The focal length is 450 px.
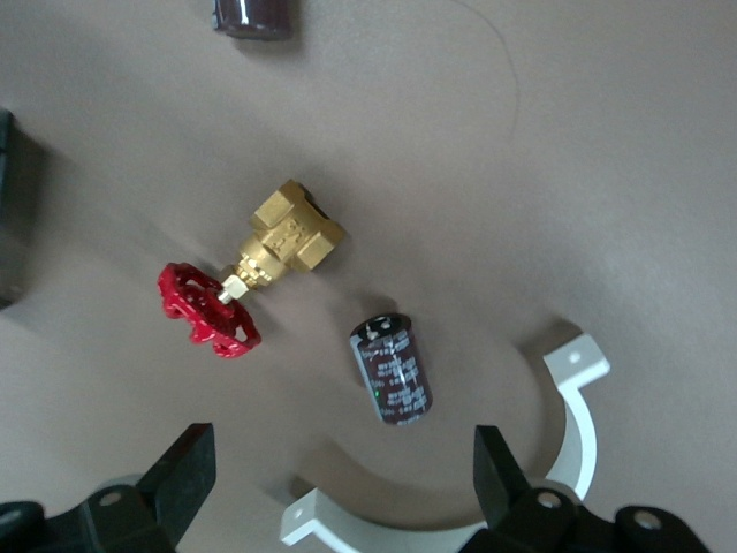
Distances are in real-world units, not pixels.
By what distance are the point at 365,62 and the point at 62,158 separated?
143 mm

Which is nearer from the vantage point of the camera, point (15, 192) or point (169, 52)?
point (169, 52)

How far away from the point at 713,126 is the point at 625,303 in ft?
0.28

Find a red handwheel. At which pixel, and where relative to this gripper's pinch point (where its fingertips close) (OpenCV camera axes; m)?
(205, 307), offset (-0.059, -0.052, 0.022)

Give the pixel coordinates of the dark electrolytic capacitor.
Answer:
(390, 369)

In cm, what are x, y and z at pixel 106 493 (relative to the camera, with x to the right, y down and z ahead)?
(-6.3, 5.0, 10.5)

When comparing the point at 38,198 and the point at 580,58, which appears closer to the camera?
the point at 580,58

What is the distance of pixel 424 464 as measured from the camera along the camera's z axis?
0.846 ft

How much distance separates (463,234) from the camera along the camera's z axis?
0.680ft

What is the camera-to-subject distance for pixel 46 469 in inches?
10.57

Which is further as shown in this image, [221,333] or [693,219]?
[693,219]

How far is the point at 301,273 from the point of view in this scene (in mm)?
217

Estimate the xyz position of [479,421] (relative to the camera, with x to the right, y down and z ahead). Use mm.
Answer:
(59, 77, 245)

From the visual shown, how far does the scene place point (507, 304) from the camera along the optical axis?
219 millimetres

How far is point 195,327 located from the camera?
6.90 inches

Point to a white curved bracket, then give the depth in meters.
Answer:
[571,444], 0.233 meters

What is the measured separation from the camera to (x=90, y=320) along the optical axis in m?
0.23

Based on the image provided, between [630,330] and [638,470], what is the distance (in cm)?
9.3

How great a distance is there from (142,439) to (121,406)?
2.4cm

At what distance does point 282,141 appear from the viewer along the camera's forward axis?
194 mm
